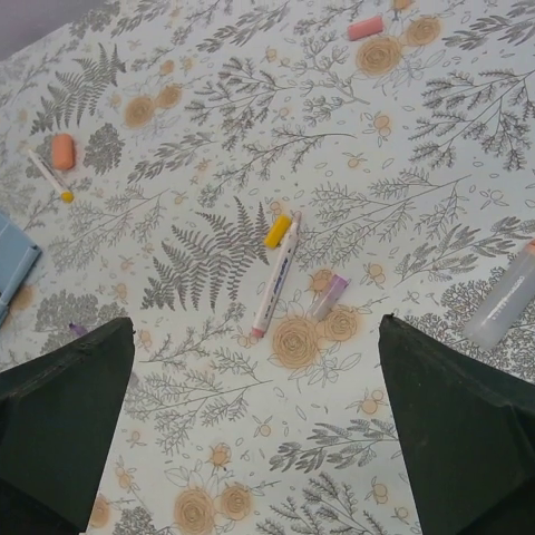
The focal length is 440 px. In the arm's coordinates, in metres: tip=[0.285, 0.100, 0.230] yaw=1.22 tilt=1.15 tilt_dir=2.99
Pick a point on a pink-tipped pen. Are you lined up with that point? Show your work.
Pink-tipped pen: at (275, 276)
Spot straight below the gripper: (370, 355)
Gap right in the image ≈ -0.073 m
Gap up in the image ≈ 0.067 m
Image right, in the arm's axes = (cos(yaw), sin(yaw)) = (cos(1.22), sin(1.22)) = (0.344, 0.939)
Image up, in the arm's axes = (-sin(yaw), cos(yaw)) = (-0.939, 0.344)
Move = gap right × image right + gap up × image up = -0.073 × (0.344, 0.939) + 0.067 × (-0.939, 0.344) = (-0.088, -0.045) m
New position = tip + move = (0.285, 0.100) + (-0.088, -0.045) = (0.197, 0.055) m
Distance to move = √((-0.088)² + (-0.045)²) = 0.099 m
Lined up (within 0.02 m)? 0.099 ≥ 0.02, so no
